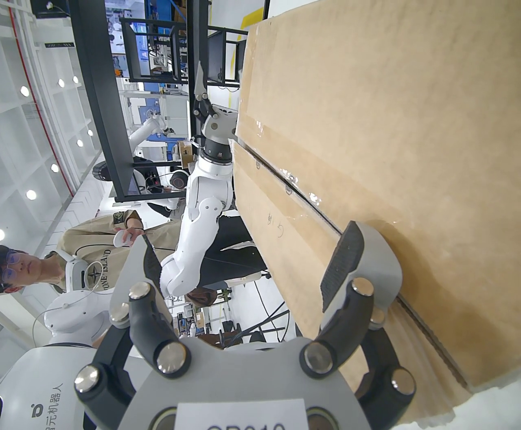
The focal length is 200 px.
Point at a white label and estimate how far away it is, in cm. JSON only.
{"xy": [241, 414], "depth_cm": 4.5}
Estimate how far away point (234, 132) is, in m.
0.369
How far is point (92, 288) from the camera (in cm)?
79.4
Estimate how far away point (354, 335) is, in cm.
6.3
